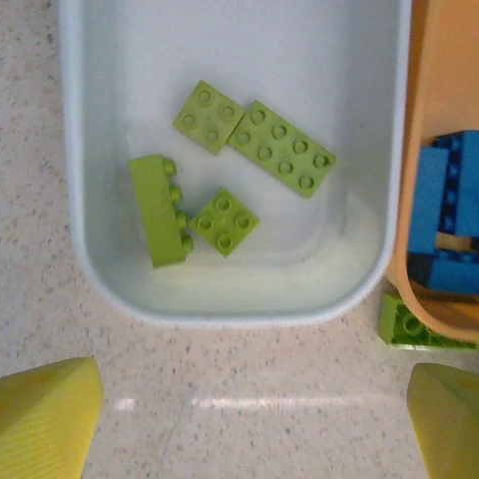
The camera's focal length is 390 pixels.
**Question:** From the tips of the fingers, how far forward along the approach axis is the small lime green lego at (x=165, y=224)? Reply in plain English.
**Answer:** 5.2in forward.

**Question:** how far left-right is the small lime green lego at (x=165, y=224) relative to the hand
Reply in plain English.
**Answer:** Something like 2.0in to the left.

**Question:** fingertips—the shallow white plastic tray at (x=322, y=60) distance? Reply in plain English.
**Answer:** I'd put it at 8.4in.

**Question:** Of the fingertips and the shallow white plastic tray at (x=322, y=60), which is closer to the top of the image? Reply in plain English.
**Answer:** The shallow white plastic tray at (x=322, y=60) is nearer the top of the image than the fingertips.

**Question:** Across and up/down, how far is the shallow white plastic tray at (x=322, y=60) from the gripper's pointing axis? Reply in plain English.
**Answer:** You'd move 1.6in to the right and 2.5in up.

